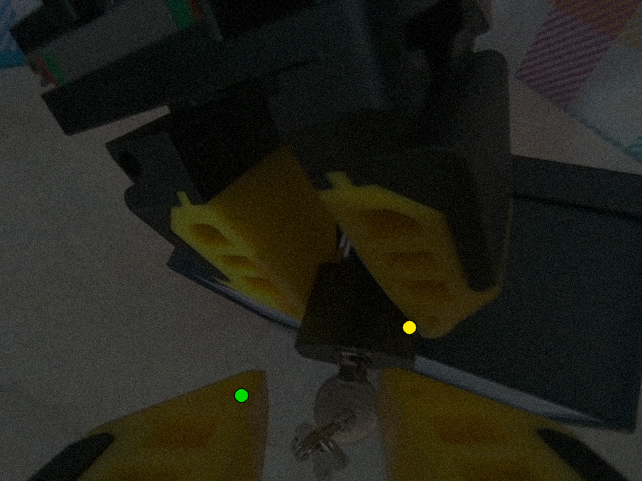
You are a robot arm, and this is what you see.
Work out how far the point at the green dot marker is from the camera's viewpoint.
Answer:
7.7 cm, roughly.
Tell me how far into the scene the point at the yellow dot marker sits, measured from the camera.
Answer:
Estimated at 10.0 cm.
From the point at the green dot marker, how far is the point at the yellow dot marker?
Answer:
Around 4.6 cm.
